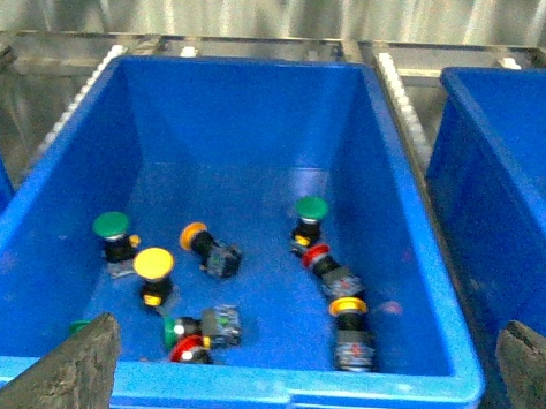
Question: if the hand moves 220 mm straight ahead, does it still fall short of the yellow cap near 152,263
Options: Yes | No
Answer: Yes

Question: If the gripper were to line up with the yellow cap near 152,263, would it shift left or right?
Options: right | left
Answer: left

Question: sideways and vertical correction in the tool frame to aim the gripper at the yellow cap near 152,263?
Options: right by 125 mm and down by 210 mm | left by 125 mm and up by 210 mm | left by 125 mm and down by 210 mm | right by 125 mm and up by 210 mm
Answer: left by 125 mm and down by 210 mm

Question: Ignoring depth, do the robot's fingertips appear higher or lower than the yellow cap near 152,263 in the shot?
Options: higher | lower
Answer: lower

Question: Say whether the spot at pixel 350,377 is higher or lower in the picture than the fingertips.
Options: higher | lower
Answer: lower

